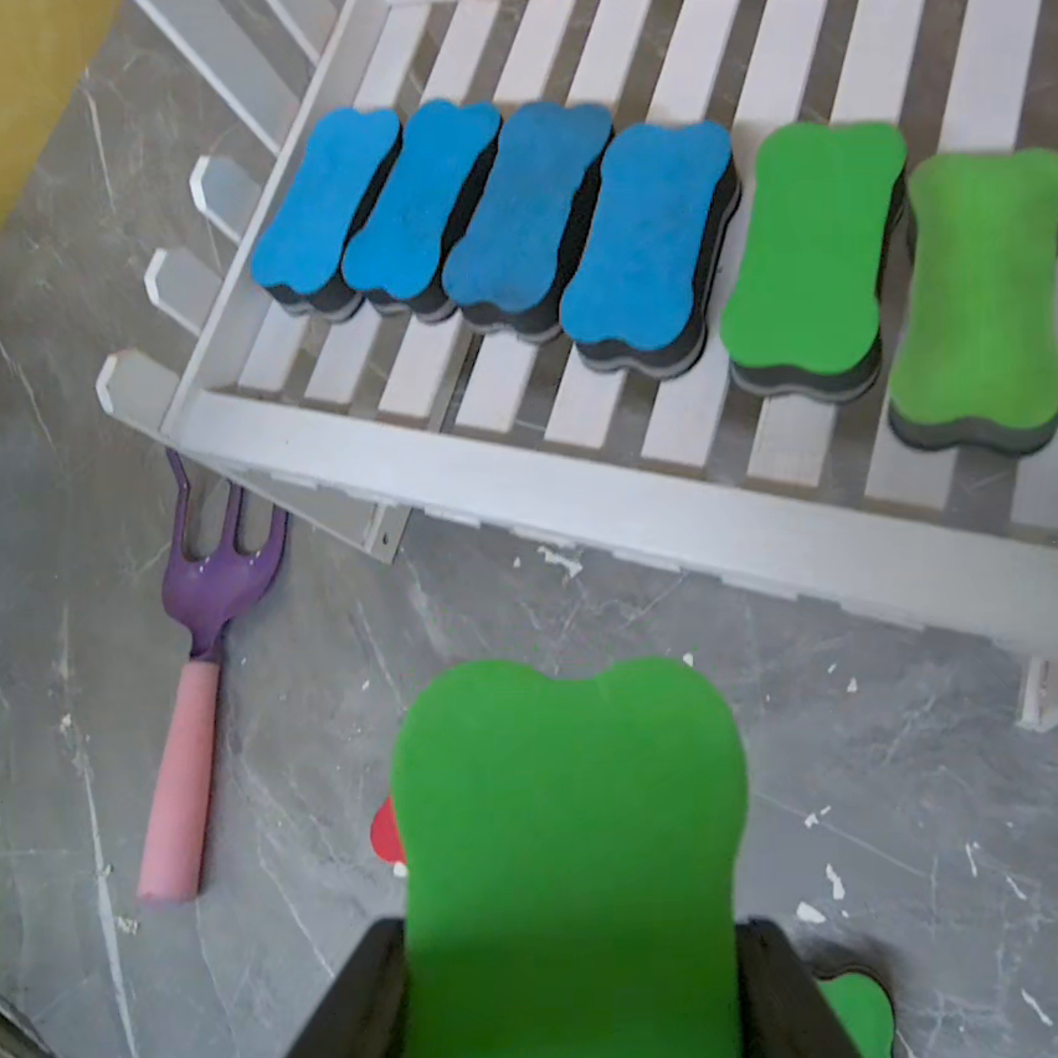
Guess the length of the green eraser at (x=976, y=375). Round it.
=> 7 centimeters.
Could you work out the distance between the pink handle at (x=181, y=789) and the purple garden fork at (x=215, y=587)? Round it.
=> 9 centimeters.
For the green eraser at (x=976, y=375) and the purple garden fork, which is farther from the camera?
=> The purple garden fork.
